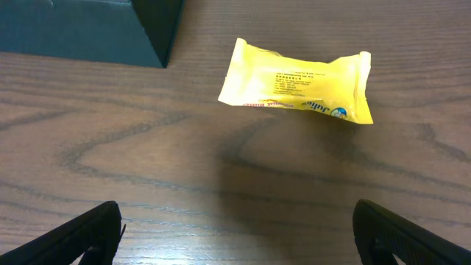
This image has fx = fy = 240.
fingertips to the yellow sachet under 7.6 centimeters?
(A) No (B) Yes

A

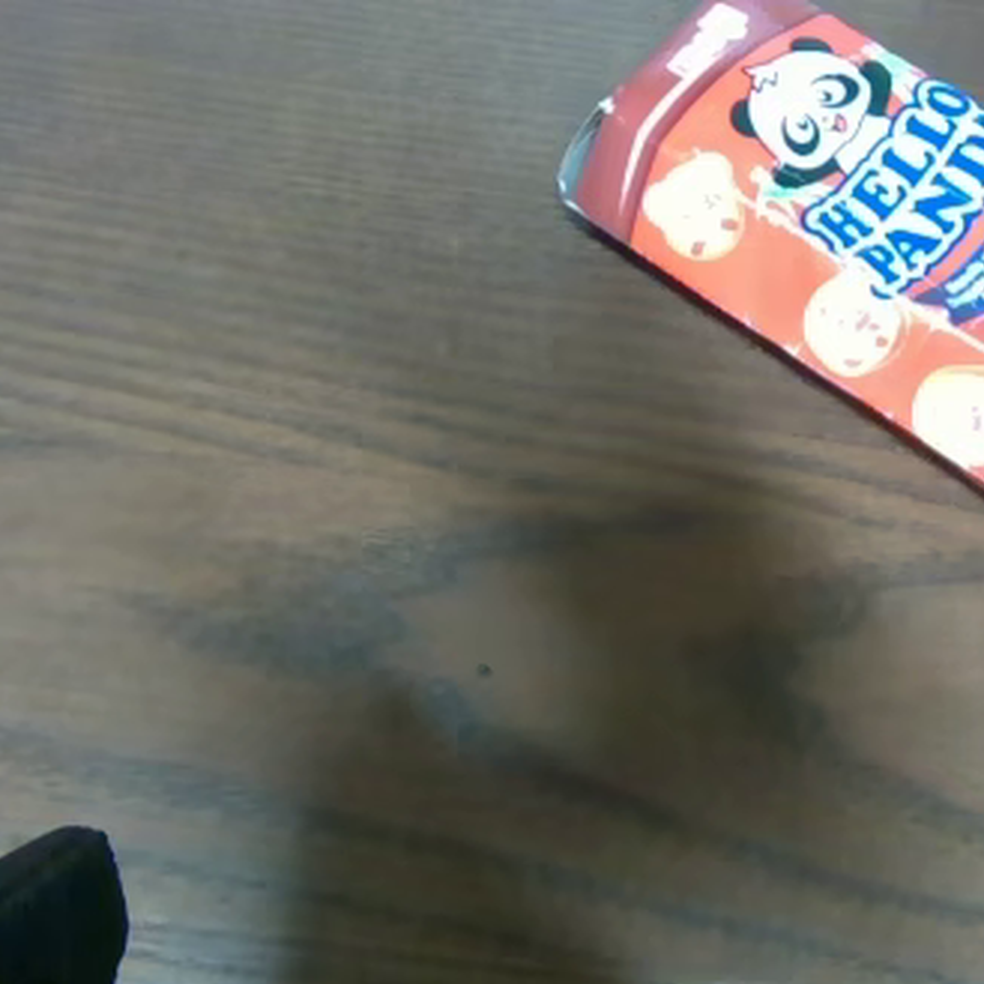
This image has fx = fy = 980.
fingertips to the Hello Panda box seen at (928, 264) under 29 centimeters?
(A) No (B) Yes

B

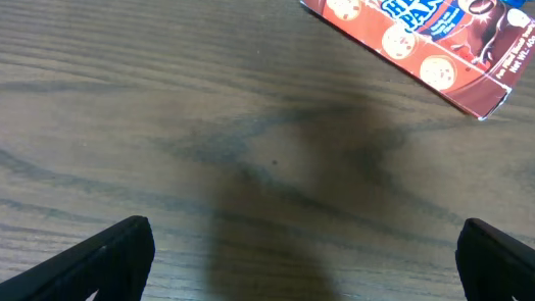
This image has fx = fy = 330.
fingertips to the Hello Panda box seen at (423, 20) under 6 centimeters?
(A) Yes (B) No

B

